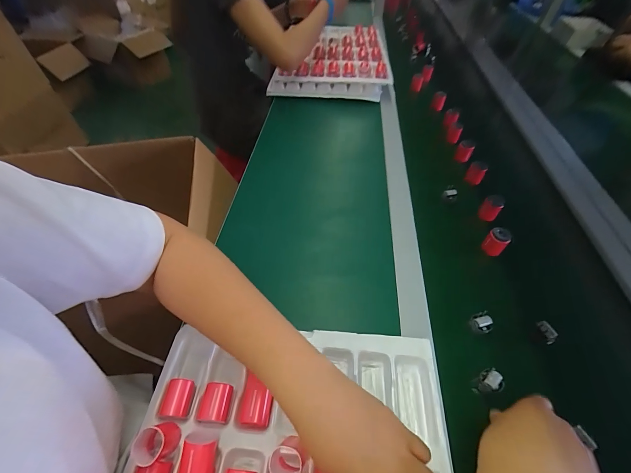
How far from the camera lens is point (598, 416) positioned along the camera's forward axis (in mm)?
454

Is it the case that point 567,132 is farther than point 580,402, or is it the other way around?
point 567,132

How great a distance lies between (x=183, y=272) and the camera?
0.299 meters

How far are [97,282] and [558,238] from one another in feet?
2.084

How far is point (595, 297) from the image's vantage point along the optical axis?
18.26 inches

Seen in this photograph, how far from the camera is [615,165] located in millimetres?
1106

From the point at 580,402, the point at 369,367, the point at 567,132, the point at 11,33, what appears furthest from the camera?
the point at 11,33

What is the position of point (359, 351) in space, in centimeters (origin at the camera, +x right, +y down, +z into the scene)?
(5.5, 14.2, 35.7)

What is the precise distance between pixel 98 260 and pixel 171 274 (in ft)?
0.232

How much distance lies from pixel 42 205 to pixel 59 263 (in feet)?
0.145

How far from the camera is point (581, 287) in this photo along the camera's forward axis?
472 mm

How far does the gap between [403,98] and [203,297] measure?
0.849 m

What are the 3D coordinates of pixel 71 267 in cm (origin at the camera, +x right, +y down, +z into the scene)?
(-19.0, 2.4, 22.6)

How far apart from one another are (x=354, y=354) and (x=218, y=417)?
16.4cm

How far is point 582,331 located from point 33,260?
2.321 ft

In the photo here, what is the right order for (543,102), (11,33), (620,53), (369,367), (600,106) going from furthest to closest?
(11,33)
(543,102)
(600,106)
(620,53)
(369,367)

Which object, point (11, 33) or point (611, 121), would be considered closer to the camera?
point (611, 121)

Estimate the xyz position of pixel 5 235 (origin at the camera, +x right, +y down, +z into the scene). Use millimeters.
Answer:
(-199, 0, 187)

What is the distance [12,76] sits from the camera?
5.009ft

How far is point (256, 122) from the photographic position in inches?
42.37

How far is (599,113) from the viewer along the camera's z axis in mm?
1047

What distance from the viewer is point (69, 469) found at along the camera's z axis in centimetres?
18.8

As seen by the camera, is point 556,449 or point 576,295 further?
point 576,295
